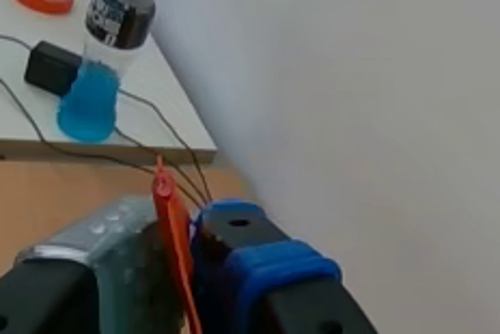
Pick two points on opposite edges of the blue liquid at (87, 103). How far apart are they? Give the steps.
True size: about 9.2 cm
Edges: (84, 141), (92, 64)
Size in the image = sqrt((92 - 84)^2 + (141 - 64)^2) = 77 px
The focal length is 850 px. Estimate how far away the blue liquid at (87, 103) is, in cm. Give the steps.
Depth = focal length * true size / size in the image = 850 * 9.2 / 77 = 101.6 cm
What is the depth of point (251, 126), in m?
1.066
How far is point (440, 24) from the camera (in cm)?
79.7
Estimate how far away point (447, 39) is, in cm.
79.2
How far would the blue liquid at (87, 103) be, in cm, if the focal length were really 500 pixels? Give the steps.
Depth = focal length * true size / size in the image = 500 * 9.2 / 77 = 59.7 cm
